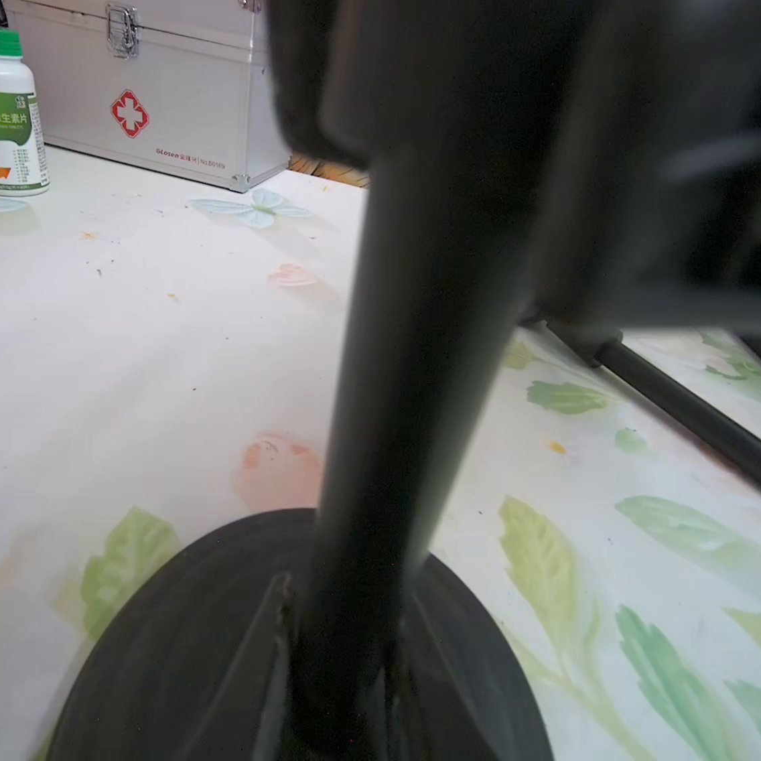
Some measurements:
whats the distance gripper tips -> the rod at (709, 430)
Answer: 233 mm
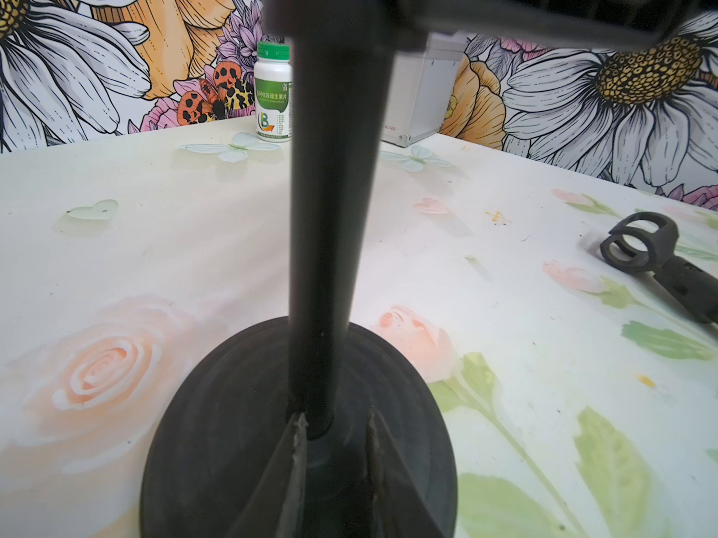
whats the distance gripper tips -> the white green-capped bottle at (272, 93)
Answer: 397 mm
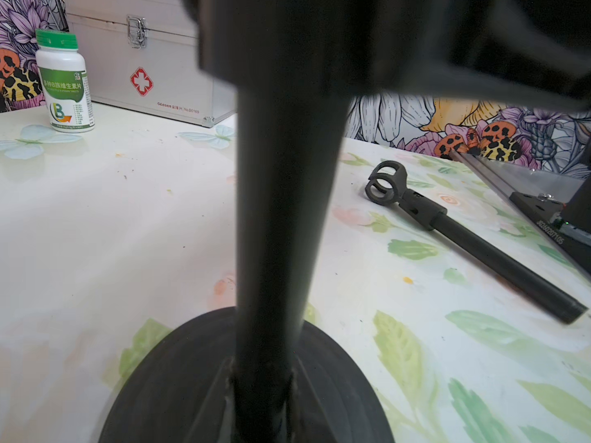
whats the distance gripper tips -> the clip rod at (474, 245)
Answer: 241 mm
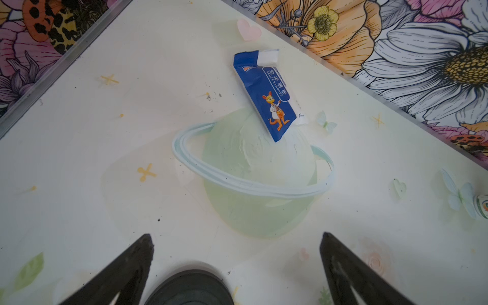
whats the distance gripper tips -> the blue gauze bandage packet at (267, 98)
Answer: 224 mm
